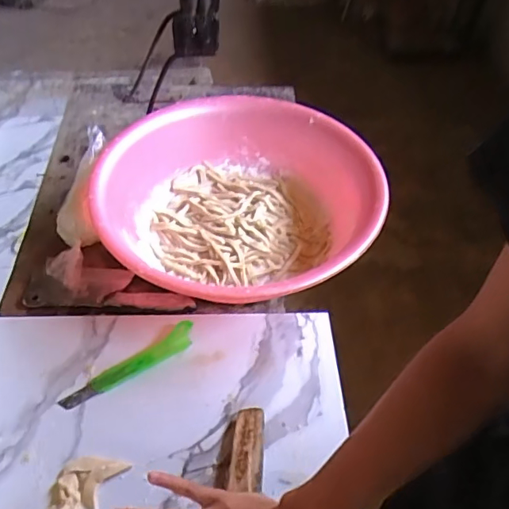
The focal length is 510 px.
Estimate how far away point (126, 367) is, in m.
0.632
